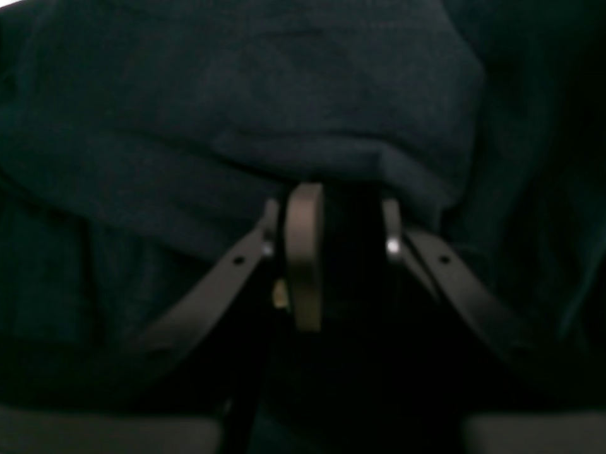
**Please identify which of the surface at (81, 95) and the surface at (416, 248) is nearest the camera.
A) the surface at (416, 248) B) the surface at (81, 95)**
A

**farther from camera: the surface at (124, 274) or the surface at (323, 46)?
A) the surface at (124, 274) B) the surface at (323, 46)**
A

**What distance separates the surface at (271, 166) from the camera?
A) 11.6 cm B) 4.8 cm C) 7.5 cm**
A

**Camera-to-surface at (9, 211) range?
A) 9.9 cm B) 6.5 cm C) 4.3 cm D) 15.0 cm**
D

